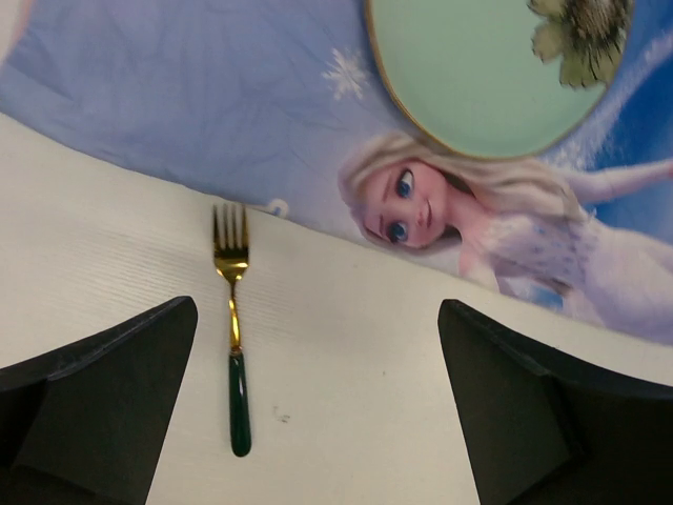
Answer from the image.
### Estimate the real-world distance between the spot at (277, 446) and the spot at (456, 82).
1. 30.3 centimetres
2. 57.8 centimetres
1

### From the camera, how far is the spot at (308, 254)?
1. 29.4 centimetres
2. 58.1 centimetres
1

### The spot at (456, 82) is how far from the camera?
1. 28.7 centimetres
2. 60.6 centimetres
1

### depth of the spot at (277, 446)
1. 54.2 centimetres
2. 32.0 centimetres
2

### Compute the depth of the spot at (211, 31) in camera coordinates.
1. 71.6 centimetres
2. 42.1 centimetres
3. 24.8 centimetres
3

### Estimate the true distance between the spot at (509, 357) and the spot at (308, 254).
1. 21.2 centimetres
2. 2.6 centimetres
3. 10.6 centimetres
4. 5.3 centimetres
1

